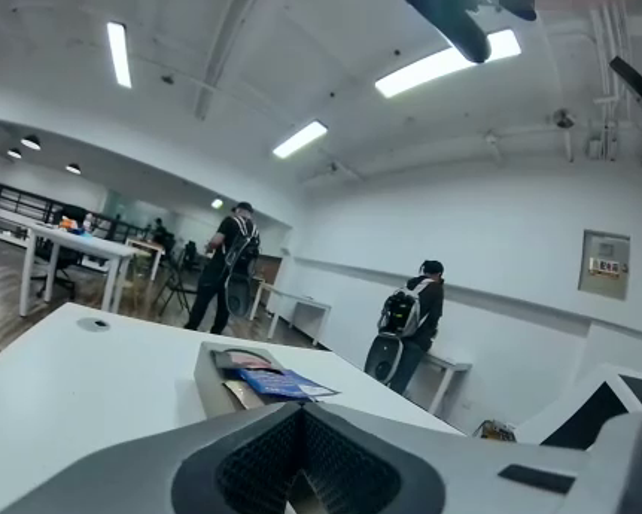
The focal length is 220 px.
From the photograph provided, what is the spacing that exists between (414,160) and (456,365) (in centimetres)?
263.6

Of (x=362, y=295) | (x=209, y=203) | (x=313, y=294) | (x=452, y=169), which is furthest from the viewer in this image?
(x=209, y=203)

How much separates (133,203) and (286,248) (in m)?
3.75

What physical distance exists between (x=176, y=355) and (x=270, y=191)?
4621 mm

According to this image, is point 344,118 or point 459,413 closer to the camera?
point 459,413

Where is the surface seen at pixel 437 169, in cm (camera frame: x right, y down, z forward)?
(154.9, -120.1, 285.9)

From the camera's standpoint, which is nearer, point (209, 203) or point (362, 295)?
point (362, 295)

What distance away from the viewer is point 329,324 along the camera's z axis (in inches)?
141.51

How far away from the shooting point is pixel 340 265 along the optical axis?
383.2 centimetres

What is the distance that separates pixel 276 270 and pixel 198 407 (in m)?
5.07

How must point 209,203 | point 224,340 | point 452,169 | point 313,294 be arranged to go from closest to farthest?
point 224,340 → point 452,169 → point 313,294 → point 209,203

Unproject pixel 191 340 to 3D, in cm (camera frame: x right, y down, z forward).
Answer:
(-28.4, 17.8, 42.4)

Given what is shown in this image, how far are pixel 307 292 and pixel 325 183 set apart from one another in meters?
2.29

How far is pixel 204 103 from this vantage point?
3251 mm

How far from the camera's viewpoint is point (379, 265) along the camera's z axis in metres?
3.14

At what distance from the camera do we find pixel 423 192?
2924mm

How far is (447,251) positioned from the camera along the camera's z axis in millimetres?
2455

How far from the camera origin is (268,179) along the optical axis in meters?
4.57

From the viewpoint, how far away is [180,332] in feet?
1.44

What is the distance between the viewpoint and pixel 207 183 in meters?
3.90

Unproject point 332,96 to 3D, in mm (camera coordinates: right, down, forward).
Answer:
(185, -2095, 2699)

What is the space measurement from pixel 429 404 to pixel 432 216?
2192mm

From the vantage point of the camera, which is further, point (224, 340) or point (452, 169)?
point (452, 169)
